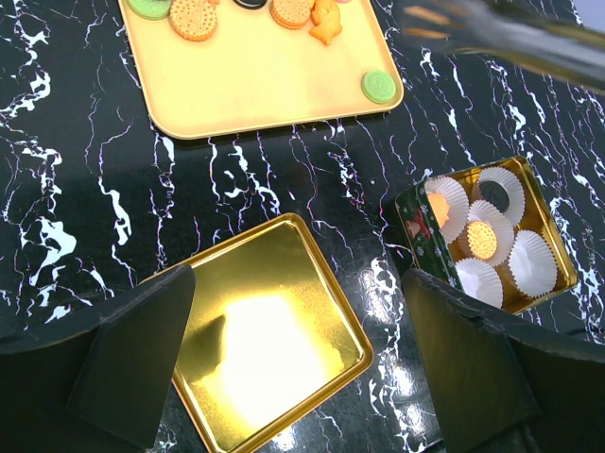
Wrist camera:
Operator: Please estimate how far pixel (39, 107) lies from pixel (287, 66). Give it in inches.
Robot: 10.1 in
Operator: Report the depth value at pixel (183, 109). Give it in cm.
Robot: 37.6 cm
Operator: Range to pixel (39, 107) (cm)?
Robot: 33.5 cm
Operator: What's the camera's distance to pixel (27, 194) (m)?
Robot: 0.315 m
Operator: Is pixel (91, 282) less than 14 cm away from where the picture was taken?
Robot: No
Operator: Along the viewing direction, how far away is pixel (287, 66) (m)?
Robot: 0.430 m
